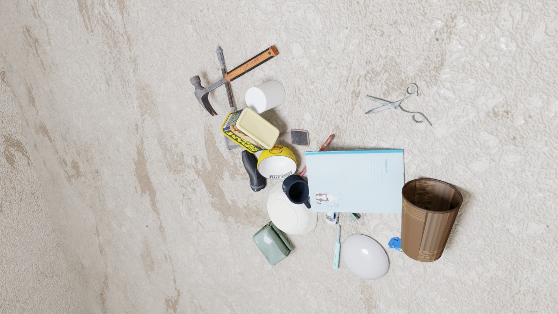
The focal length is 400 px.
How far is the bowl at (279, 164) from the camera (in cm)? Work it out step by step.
Opposite edges: (257, 163), (296, 163)
True size parallel to the image plane ~ 11.8 cm
Size in the image = 296 - 257 = 39 px
Depth = focal length * true size / size in the image = 400 * 11.8 / 39 = 121.0 cm
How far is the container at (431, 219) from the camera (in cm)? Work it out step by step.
Opposite edges: (431, 178), (431, 262)
True size parallel to the image plane ~ 20.1 cm
Size in the image = 262 - 178 = 84 px
Depth = focal length * true size / size in the image = 400 * 20.1 / 84 = 95.7 cm
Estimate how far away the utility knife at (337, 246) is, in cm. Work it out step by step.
Opposite edges: (340, 226), (335, 269)
True size parallel to the image plane ~ 13.4 cm
Size in the image = sqrt((340 - 335)**2 + (269 - 226)**2) = 43 px
Depth = focal length * true size / size in the image = 400 * 13.4 / 43 = 124.7 cm
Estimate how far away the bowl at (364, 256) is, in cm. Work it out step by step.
Opposite edges: (341, 256), (387, 256)
True size parallel to the image plane ~ 13.5 cm
Size in the image = 387 - 341 = 46 px
Depth = focal length * true size / size in the image = 400 * 13.5 / 46 = 117.4 cm
